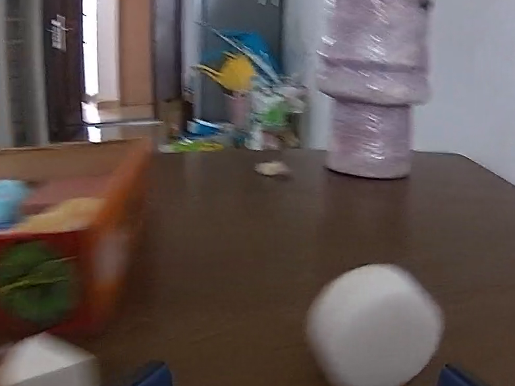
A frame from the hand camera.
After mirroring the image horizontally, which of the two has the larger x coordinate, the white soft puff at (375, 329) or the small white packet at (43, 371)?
The small white packet.
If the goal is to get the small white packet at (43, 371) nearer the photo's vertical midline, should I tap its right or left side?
Left.
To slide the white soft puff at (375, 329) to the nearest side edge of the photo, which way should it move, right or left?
Right.
